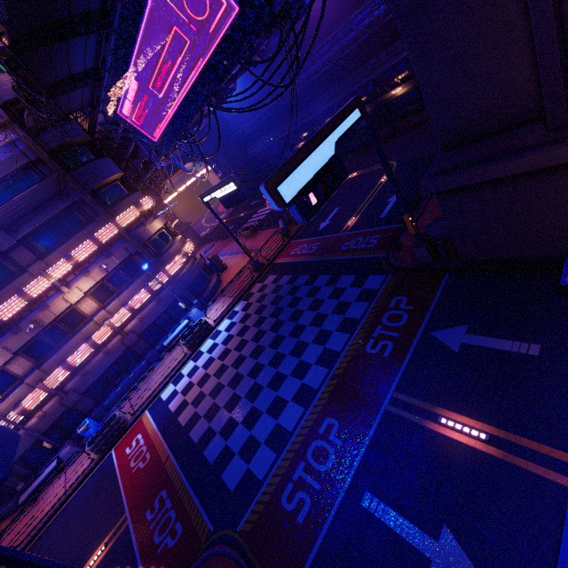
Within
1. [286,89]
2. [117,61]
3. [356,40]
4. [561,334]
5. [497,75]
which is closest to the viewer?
[497,75]

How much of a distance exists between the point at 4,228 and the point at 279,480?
20343mm

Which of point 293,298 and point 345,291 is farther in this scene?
point 293,298

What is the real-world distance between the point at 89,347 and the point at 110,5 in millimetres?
18193

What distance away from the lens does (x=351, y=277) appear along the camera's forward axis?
15.3 m

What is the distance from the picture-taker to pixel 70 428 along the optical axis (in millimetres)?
19594

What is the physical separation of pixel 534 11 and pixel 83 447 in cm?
2749

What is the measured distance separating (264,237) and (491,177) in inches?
878

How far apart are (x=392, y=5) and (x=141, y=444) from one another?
20.7 m

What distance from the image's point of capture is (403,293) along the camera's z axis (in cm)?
1225

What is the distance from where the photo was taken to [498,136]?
26.0 feet

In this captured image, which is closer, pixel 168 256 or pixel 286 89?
pixel 286 89

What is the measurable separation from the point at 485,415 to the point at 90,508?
1795 cm

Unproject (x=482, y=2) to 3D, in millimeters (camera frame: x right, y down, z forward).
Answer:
(4450, -6321, 6371)

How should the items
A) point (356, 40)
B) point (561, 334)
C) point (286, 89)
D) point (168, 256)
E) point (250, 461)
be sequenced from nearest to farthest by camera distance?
point (561, 334), point (250, 461), point (286, 89), point (168, 256), point (356, 40)

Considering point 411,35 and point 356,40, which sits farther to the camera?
point 356,40

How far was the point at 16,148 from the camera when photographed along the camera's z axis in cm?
1711

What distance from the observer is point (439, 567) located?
5.93 meters

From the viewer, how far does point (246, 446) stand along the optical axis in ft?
36.6

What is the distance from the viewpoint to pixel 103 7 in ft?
39.2

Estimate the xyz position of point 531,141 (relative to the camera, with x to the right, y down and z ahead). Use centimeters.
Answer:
(642, -370, 738)

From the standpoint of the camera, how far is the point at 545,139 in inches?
282

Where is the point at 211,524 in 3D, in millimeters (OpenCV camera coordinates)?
(-2455, 8149, 9641)
